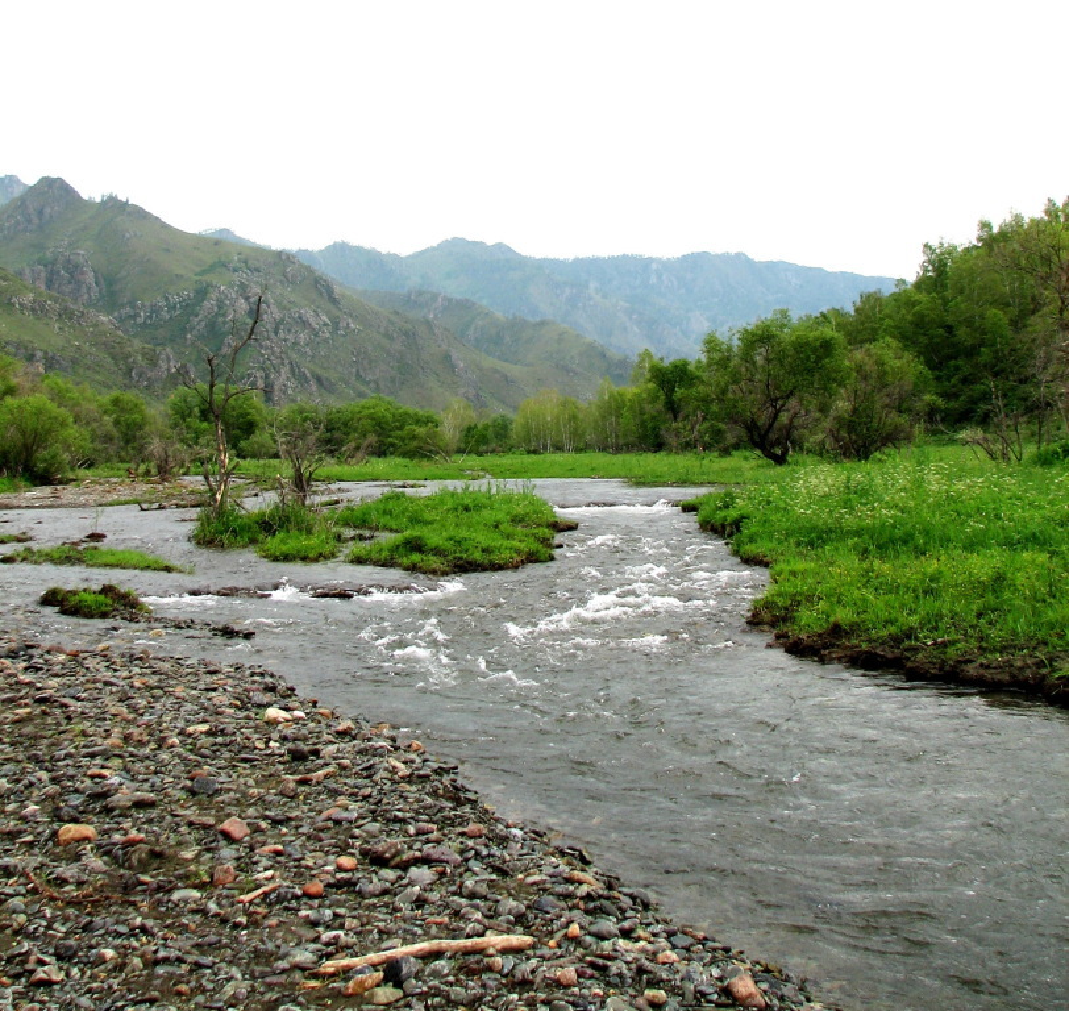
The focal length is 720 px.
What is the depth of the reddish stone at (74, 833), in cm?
577.7
